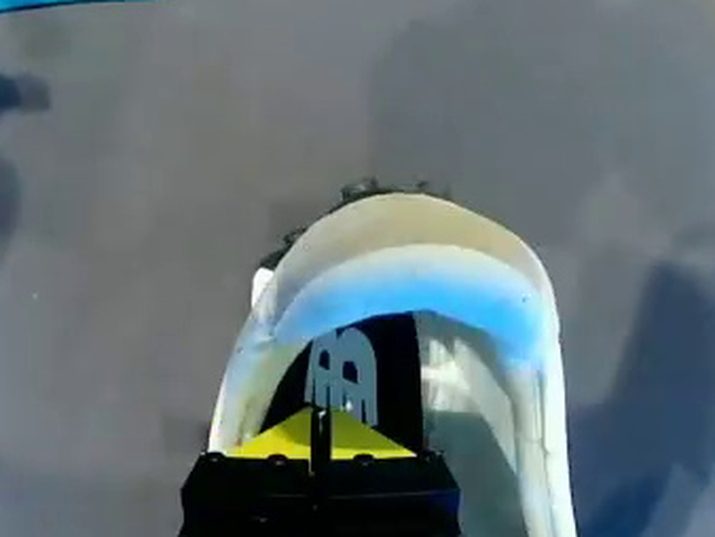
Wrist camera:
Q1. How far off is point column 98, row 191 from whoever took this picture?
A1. About 7.0 inches.

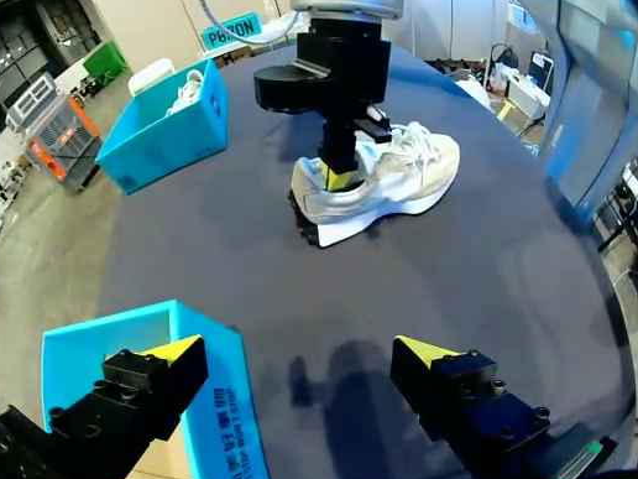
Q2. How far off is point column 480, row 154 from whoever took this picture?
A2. About 16.6 inches.

